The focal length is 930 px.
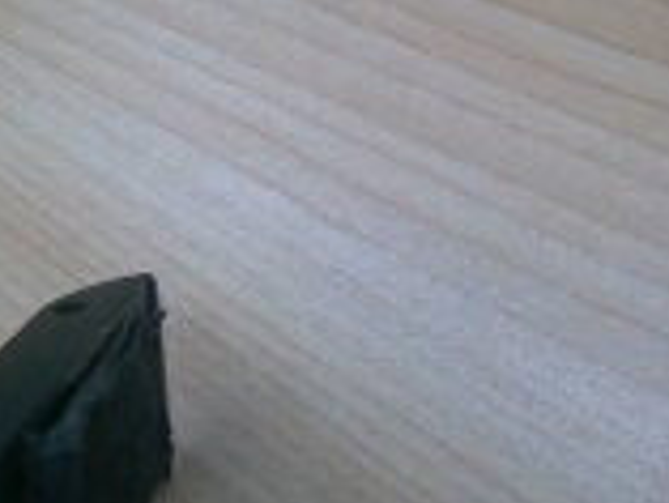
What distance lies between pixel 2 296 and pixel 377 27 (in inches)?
2.48

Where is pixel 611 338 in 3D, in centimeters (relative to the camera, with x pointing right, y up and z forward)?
(3.3, -1.0, 10.9)

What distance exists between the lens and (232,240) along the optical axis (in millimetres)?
120

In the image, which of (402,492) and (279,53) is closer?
(402,492)

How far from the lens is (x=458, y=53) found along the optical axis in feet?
0.43

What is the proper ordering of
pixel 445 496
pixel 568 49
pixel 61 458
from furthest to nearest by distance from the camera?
pixel 568 49
pixel 445 496
pixel 61 458

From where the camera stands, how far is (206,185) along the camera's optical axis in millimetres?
124

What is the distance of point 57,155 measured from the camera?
0.13 m

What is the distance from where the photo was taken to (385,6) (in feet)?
0.45

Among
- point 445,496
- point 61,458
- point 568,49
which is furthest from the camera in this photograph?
point 568,49

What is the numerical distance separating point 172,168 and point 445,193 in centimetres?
3.7

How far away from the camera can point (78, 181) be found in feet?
0.41

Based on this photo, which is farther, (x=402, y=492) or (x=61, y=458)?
(x=402, y=492)

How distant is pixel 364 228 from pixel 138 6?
5.2 centimetres

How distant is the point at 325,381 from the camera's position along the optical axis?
11.0 cm

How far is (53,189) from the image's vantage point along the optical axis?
0.413 feet

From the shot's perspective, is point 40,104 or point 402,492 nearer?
point 402,492

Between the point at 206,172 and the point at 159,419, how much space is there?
0.04m

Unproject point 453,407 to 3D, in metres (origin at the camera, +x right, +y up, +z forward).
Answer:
(0.014, -0.018, 0.107)

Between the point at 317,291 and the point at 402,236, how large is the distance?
0.01 meters

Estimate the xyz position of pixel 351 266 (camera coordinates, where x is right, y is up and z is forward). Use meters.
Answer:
(0.002, -0.002, 0.117)

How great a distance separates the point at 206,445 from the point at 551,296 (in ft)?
0.15

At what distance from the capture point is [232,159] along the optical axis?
0.413ft
